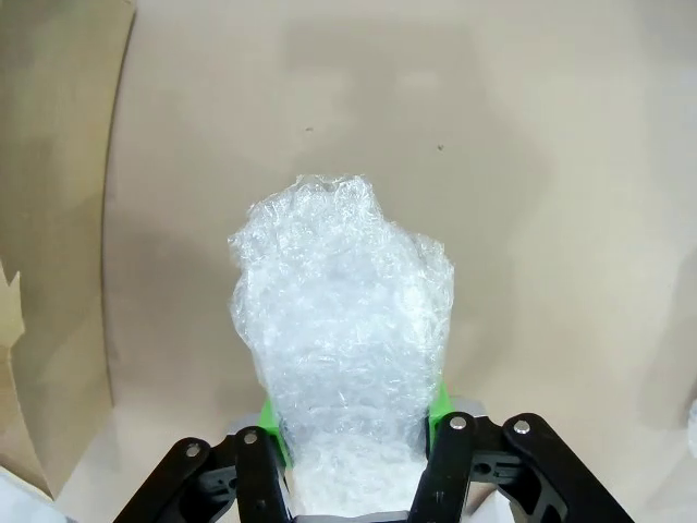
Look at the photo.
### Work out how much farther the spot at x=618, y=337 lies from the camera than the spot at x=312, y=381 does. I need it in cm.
about 8.8 cm

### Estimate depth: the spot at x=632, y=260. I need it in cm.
about 18.2 cm

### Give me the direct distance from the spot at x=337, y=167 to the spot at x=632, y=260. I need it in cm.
about 16.8 cm

